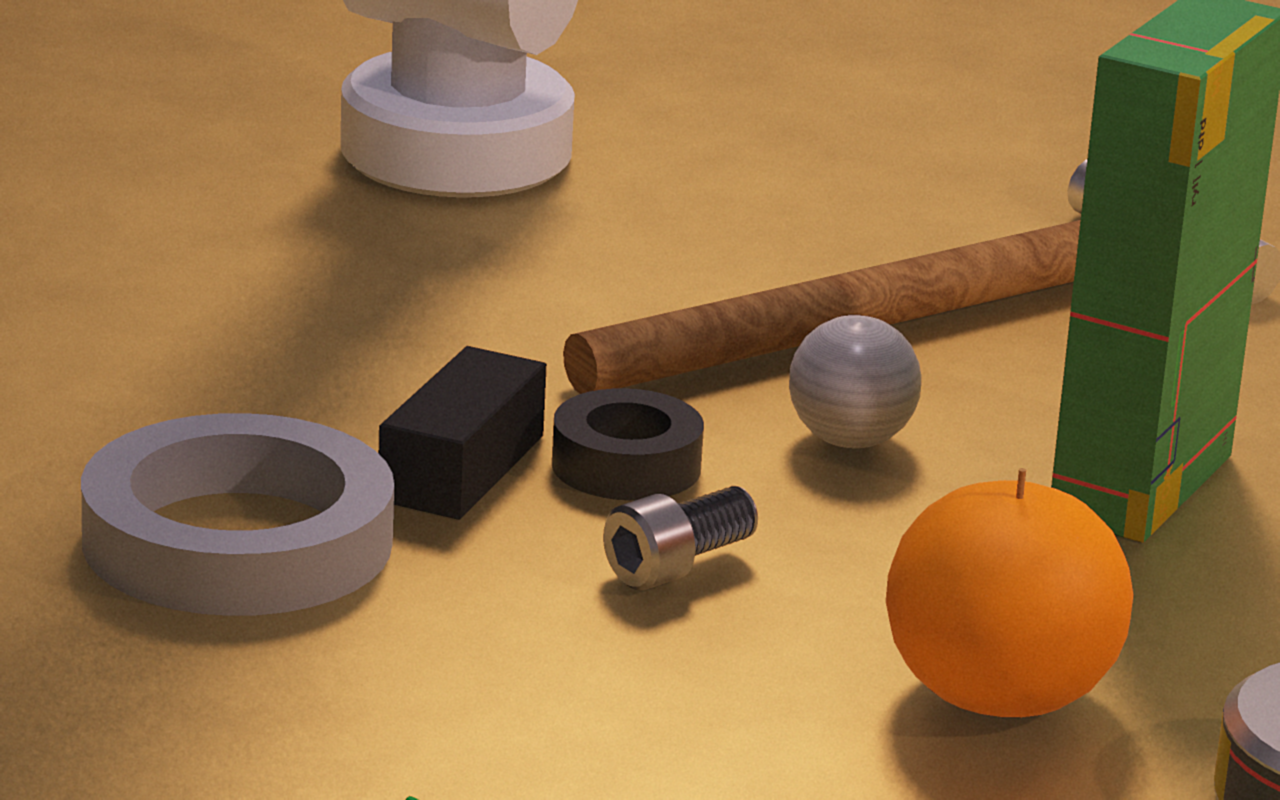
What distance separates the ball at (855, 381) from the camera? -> 1.42 m
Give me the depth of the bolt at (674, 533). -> 1.33 m
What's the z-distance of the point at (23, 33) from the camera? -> 1.81 m
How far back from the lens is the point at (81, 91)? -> 1.75 m
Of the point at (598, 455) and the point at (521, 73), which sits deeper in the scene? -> the point at (521, 73)
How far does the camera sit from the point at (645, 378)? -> 1.49 m
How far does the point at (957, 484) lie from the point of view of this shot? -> 1.43 m
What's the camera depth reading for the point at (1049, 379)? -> 1.52 m
